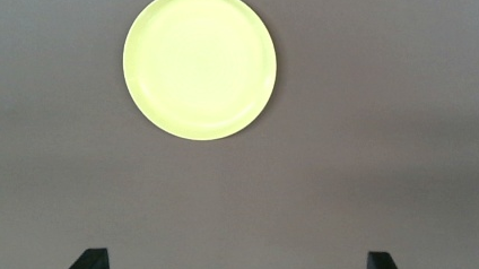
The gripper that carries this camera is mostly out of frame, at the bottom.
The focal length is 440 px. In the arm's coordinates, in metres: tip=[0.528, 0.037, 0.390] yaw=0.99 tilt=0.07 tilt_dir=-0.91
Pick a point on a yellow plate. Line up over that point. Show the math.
Yellow plate: at (199, 57)
Where the gripper would land: (267, 95)
Offset right in the picture ~ -0.083 m
Offset up in the picture ~ 0.047 m
Picture right, in the arm's axes = (cos(yaw), sin(yaw)) = (cos(0.99), sin(0.99)) = (0.549, 0.836)
Picture up, in the arm's axes = (-sin(yaw), cos(yaw)) = (-0.836, 0.549)
Move = offset right * picture right + offset up * picture up = -0.083 * (0.549, 0.836) + 0.047 * (-0.836, 0.549) = (-0.085, -0.044) m
Target = tip + move = (0.528, 0.037) + (-0.085, -0.044) = (0.443, -0.007) m
Distance to move = sqrt((-0.085)**2 + (-0.044)**2) = 0.096 m
Lined up to begin with (within 0.02 m)? 0.096 >= 0.02, so no
